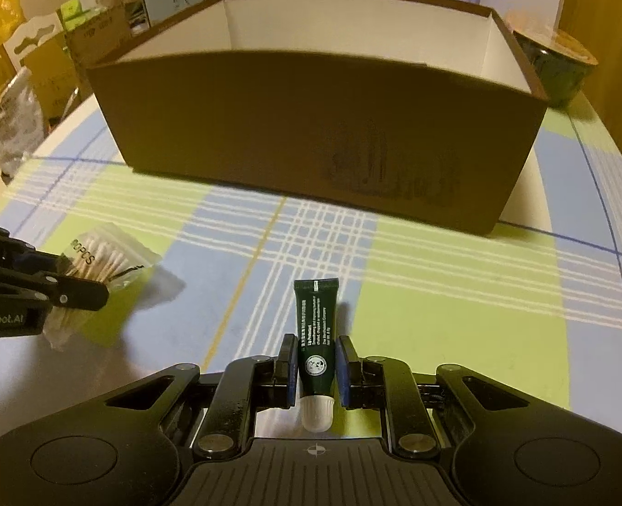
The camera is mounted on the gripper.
<question>I want to know how far the dark green tube located at x=315, y=324 is from the camera. Give it in centimetres.</question>
<answer>roughly 15.1cm</answer>
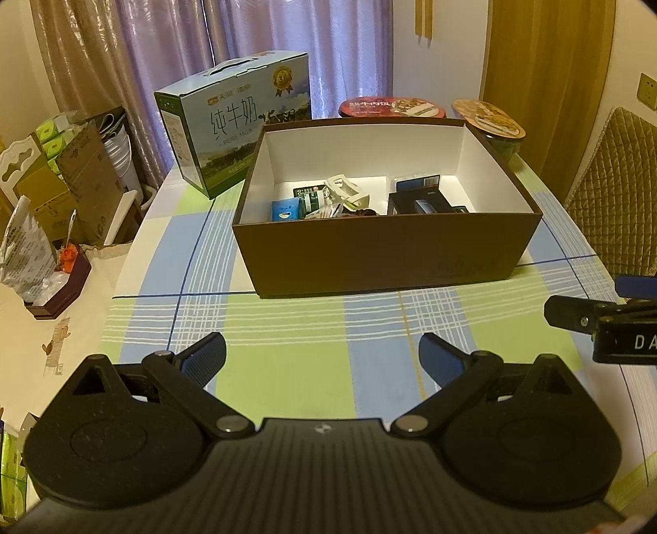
<question>I want to know how far the surface at x=430, y=111 is from the camera. Give it in centimetres.</question>
<answer>roughly 51.7cm</answer>
